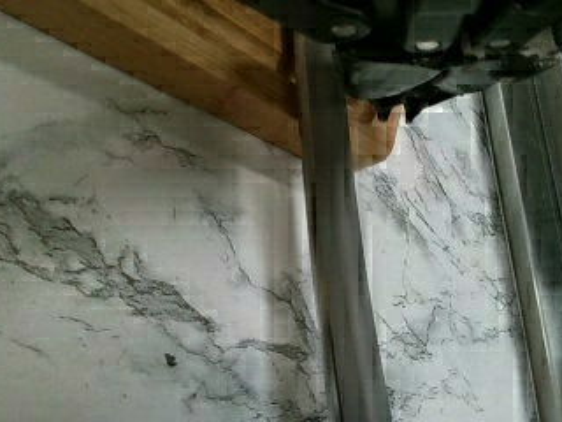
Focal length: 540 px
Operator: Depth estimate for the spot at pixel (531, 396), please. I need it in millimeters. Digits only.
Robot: 294
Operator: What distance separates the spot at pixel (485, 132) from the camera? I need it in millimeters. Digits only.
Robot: 337
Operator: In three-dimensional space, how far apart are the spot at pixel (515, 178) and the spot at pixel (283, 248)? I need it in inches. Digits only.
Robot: 7.2
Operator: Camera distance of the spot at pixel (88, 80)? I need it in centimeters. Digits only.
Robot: 16.4
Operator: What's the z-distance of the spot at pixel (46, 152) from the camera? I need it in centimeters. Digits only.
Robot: 15.0
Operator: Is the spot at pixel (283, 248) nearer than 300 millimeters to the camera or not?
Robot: yes
